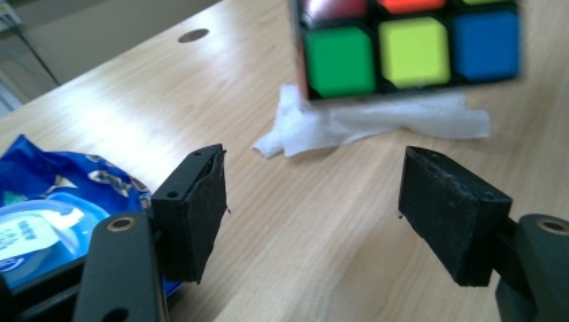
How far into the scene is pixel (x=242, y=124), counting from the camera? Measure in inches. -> 9.9 in
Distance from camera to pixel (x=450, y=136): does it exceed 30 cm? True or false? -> false
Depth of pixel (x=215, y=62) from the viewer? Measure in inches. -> 14.0 in
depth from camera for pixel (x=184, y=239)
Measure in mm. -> 71 mm
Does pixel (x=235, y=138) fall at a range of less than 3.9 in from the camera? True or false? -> false
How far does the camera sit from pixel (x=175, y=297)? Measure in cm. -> 15.2 cm
